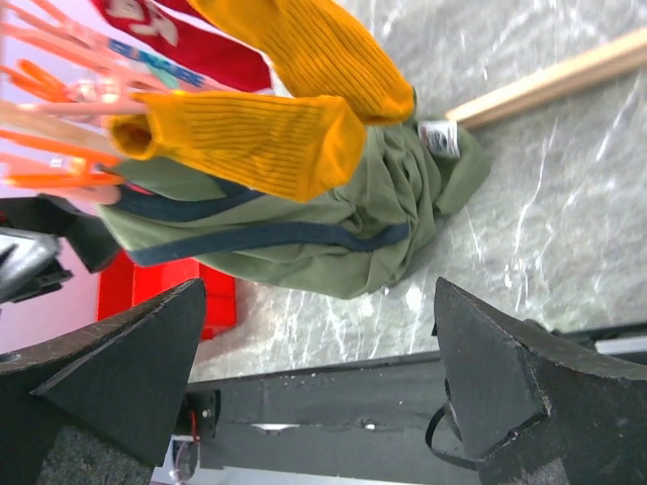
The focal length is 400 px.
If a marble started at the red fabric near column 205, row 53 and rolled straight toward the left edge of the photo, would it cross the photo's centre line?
no
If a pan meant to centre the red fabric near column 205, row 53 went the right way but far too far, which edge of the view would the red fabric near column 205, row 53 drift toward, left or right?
right
